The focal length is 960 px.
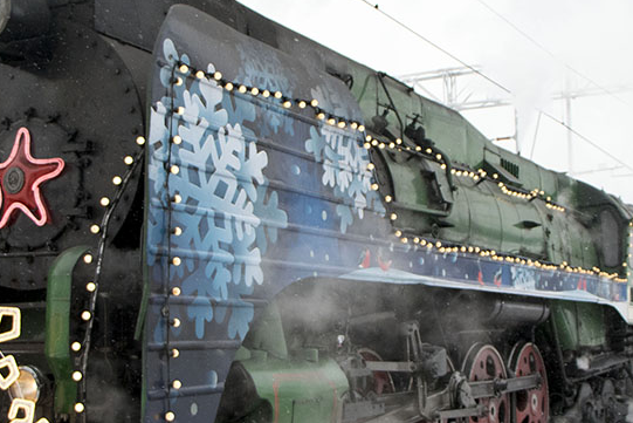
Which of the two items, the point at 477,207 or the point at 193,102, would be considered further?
the point at 477,207

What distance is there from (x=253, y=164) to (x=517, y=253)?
16.9ft

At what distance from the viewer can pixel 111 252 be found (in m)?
4.89

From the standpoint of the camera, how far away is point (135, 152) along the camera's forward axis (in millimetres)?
4857

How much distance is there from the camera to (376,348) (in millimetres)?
7574

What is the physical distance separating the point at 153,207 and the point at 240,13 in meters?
2.13

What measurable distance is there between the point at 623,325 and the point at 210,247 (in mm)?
9519

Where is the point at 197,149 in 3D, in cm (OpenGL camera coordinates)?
(-59, 30, -474)

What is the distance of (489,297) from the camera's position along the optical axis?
28.9ft

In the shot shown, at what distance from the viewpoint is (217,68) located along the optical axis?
16.4 ft

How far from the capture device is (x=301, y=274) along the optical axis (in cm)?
553

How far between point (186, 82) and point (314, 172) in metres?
1.33

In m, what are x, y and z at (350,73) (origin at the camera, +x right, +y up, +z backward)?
(0.26, 1.04, -7.32)

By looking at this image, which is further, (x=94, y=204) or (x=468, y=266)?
(x=468, y=266)

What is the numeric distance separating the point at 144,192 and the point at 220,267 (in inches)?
22.1

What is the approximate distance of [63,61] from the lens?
5.23m

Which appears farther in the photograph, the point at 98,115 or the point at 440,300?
the point at 440,300

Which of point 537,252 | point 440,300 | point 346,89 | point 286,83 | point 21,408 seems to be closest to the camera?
point 21,408

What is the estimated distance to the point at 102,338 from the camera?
472 centimetres

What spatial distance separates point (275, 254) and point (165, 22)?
1.43 m

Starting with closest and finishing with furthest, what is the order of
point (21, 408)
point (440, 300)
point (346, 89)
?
point (21, 408), point (346, 89), point (440, 300)

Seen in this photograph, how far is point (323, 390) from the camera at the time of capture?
556cm

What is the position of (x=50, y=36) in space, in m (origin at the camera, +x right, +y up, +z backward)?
(-1.44, 0.94, -5.25)
